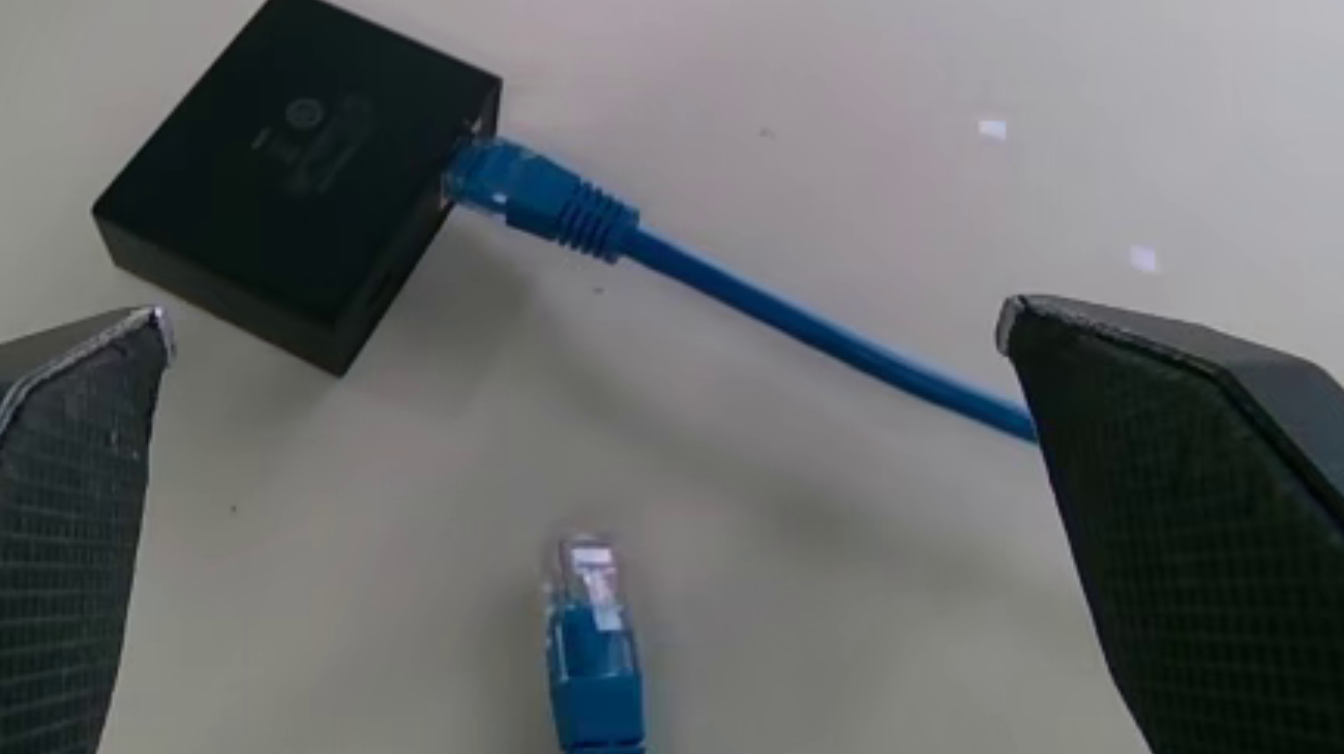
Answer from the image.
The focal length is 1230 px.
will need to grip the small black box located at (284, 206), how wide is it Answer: Around 44 millimeters across.
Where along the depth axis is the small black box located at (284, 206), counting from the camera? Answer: Looks like 182 millimeters.
